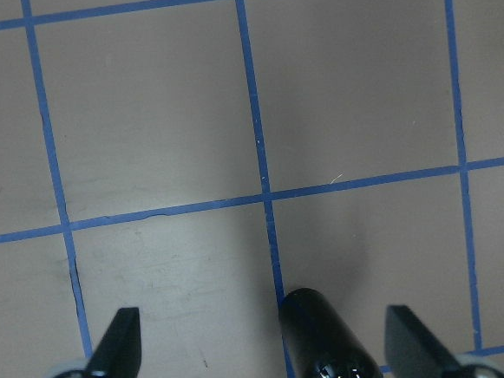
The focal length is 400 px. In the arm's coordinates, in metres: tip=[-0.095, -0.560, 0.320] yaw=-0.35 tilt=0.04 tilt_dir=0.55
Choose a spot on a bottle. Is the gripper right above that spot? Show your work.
Bottle: at (325, 349)
Going straight down, the gripper lands at: (232, 200)
Error right in the picture ~ 0.078 m
Error up in the picture ~ -0.114 m
Picture right, in the arm's axes = (cos(yaw), sin(yaw)) = (cos(-0.35), sin(-0.35)) = (0.939, -0.343)
Picture up, in the arm's axes = (-sin(yaw), cos(yaw)) = (0.343, 0.939)
Move = error right * picture right + error up * picture up = 0.078 * (0.939, -0.343) + (-0.114) * (0.343, 0.939) = (0.034, -0.134) m
Goal = tip + move = (-0.095, -0.560) + (0.034, -0.134) = (-0.061, -0.694) m
Distance to move = sqrt(0.034**2 + (-0.134)**2) = 0.138 m
Lined up (within 0.02 m)? 0.138 >= 0.02, so no
